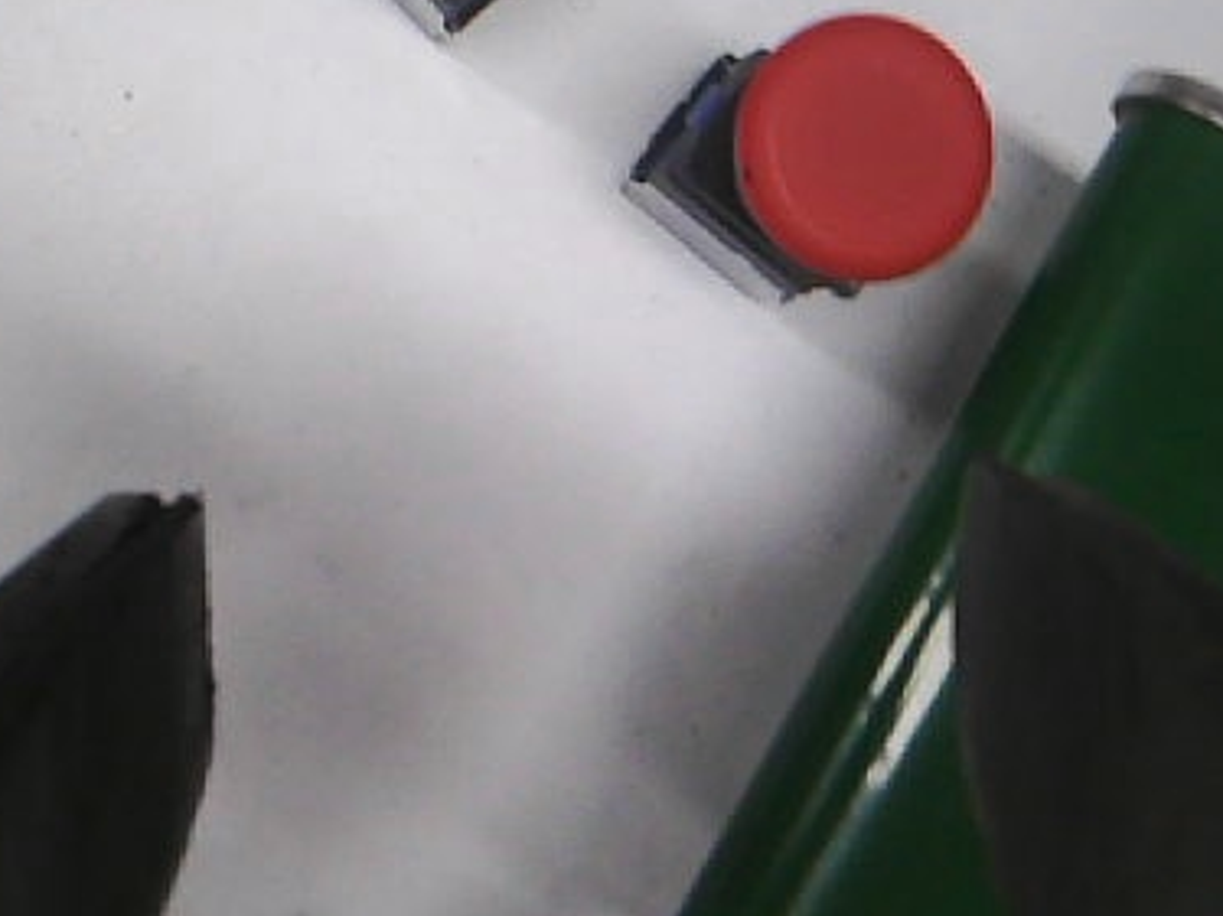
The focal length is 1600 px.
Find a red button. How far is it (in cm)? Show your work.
Location: (862, 115)
Edge pixels: (865, 14), (865, 278)
Apparent span = 278 - 14 = 264 px
Actual span ≈ 3.9 cm
Depth = focal length * actual span / apparent span = 1600 * 3.9 / 264 = 23.6 cm
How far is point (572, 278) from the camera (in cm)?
29.8
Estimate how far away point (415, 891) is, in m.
0.286
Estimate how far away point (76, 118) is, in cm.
28.5
